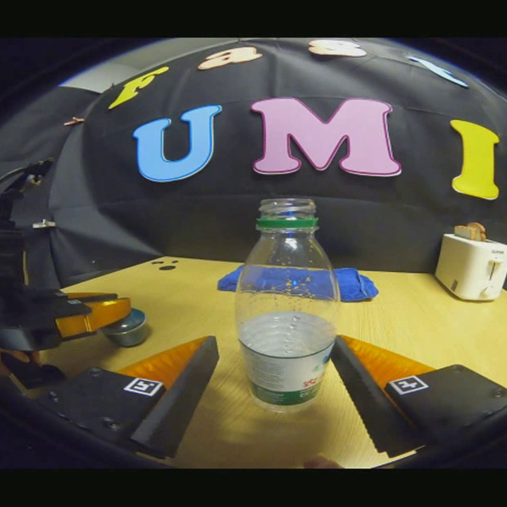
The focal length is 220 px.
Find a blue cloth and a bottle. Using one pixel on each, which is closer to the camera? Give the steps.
Blue cloth: pixel (358, 289), depth ≈ 44.4 cm
Bottle: pixel (286, 293), depth ≈ 11.3 cm
Comparison: 11.3 < 44.4
Closer: bottle
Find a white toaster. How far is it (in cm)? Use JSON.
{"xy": [465, 270], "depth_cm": 35.5}
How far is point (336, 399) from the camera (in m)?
0.178
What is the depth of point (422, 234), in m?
0.521
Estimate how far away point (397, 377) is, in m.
0.086
